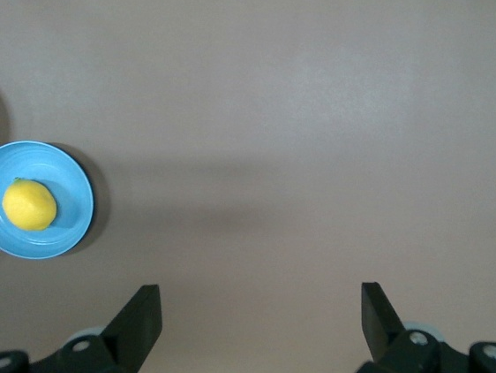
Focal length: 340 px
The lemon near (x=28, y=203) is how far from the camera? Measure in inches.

20.9in

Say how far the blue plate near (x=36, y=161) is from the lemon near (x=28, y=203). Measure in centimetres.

7.9cm

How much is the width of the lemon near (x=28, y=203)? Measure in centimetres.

8.4cm

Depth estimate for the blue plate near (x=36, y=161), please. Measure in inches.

22.4in

